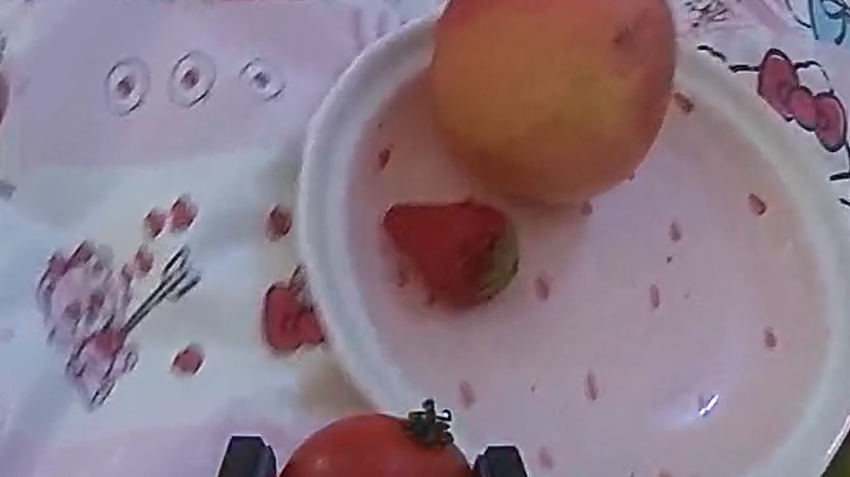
Q: Hey, quick one: is the large apple or the strawberry at (447, 251) the smaller object in real life?
A: The strawberry.
Q: Horizontally in the photo, is the path from the white plate at (773, 469) to the strawberry at (447, 251) to the right or to the left?
A: Left.
Q: Tell me the move, in the camera's own directions (left/right, up/down, forward/back), that brings the large apple at (552, 74) to where the strawberry at (447, 251) is.
A: Left: 2.8 centimeters, then down: 4.8 centimeters, then forward: 1.7 centimeters.
Q: Within the camera frame, is the white plate at (773, 469) situated up or down from the large apple?
A: Down.
